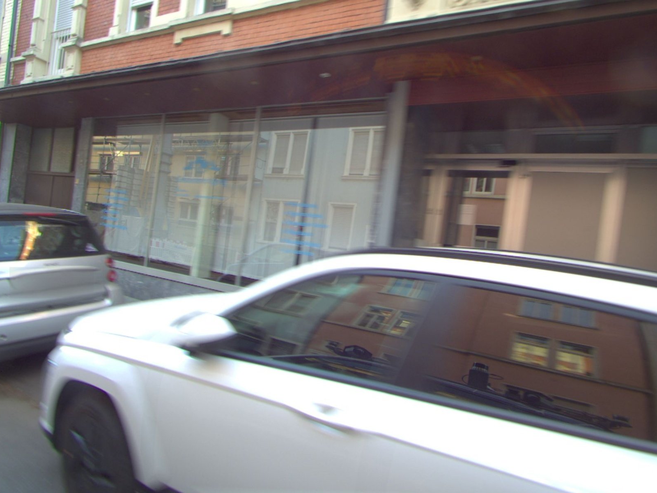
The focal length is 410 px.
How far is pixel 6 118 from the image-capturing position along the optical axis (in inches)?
381

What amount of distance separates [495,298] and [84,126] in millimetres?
9566

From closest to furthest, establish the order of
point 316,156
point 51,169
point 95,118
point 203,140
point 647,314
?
point 647,314
point 316,156
point 203,140
point 95,118
point 51,169

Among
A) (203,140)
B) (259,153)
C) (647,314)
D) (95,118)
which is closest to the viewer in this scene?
(647,314)

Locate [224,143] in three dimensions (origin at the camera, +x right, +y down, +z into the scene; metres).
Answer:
(-1.84, -1.75, 7.24)

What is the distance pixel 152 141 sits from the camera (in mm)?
8331

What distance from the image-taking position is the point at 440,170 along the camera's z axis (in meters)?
6.36

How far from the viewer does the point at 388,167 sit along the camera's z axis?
4819 millimetres

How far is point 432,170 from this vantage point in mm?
6418

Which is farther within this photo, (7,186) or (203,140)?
(7,186)

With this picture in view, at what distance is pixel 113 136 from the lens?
9.09 meters

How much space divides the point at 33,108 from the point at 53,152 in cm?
179

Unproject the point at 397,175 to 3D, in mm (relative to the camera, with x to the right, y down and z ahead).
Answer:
(803, -795, 4729)

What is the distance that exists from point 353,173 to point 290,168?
1168 mm

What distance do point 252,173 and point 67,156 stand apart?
5.98 m

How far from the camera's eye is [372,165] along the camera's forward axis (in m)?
5.93

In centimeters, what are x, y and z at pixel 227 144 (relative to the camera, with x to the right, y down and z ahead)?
(-182, -177, 736)

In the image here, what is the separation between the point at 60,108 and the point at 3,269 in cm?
586

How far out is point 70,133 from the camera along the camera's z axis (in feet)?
31.7

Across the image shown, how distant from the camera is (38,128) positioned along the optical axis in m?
10.2

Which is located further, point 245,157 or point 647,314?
point 245,157

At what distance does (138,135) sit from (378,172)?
5936 millimetres

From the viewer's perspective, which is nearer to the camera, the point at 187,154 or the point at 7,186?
the point at 187,154
